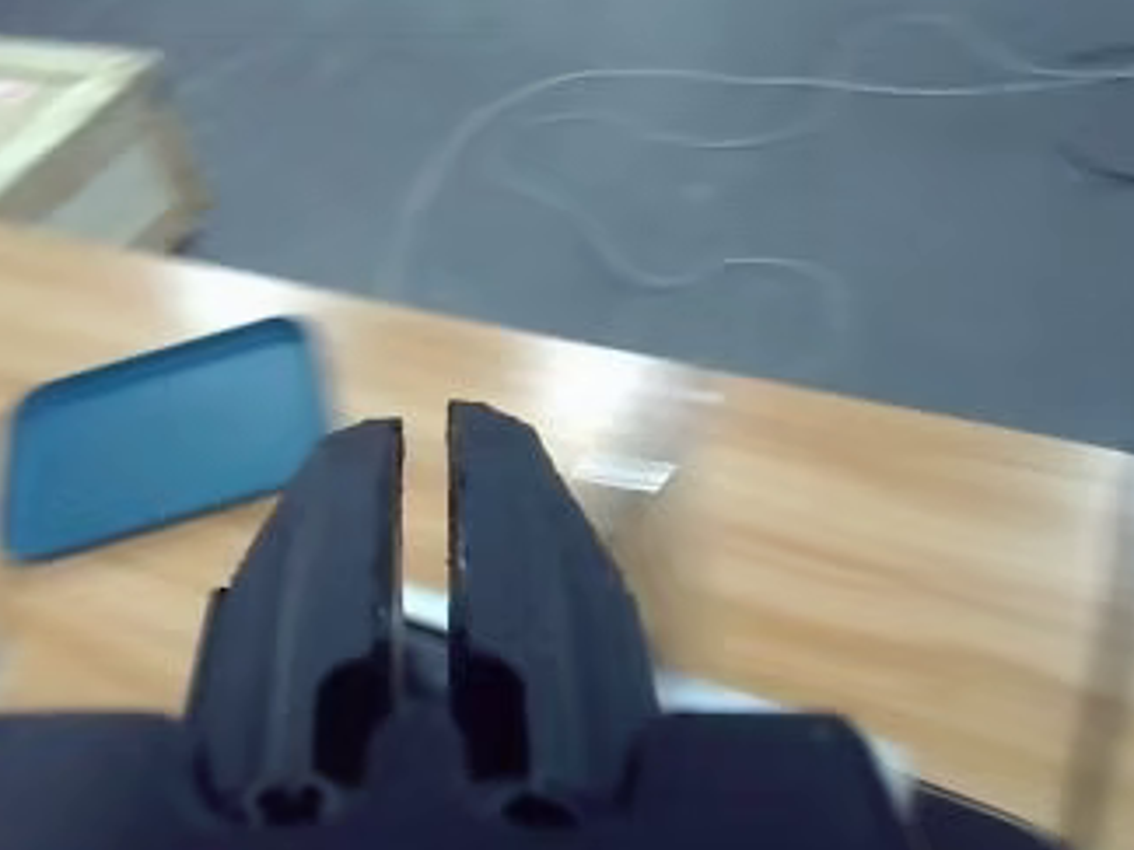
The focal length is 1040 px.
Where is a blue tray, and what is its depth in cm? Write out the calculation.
Pixel: (204, 425)
Opposite edges: (6, 483), (319, 391)
Apparent size = √((319 - 6)² + (483 - 391)²) = 326 px
Physical size ≈ 22.5 cm
Depth = focal length · physical size / apparent size = 1040 · 22.5 / 326 = 71.8 cm
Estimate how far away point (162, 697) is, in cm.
58.4
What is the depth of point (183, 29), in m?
2.875
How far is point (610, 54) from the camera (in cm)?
236.3
